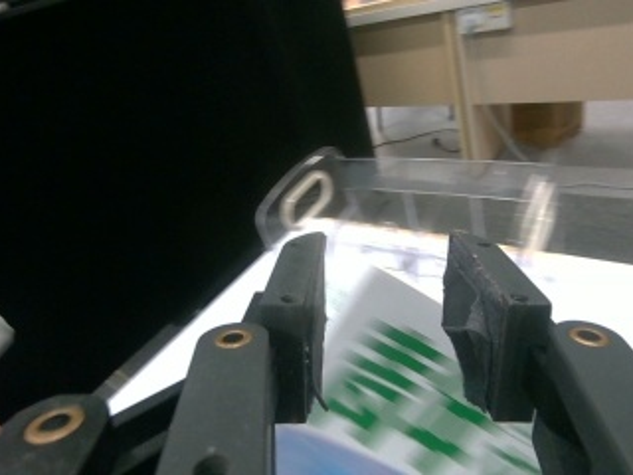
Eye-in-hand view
For this image, determine the depth of the spot at pixel x=572, y=149. (Unit: m) Tell me briefly.
Looks like 1.73 m.

Camera distance of the spot at pixel x=390, y=50 in m? Tell me briefly.
Somewhere near 1.67 m.

In this picture, how far from the camera is the spot at pixel x=495, y=256 in m? Tell me briefly.
About 0.09 m.

What's the camera's distance to the spot at pixel x=400, y=92 in m? Tell me briefly.
Looks like 1.77 m.

What's the depth of the spot at pixel x=550, y=448 in this frame in m? Tell me briefly.
Roughly 0.06 m from the viewpoint.

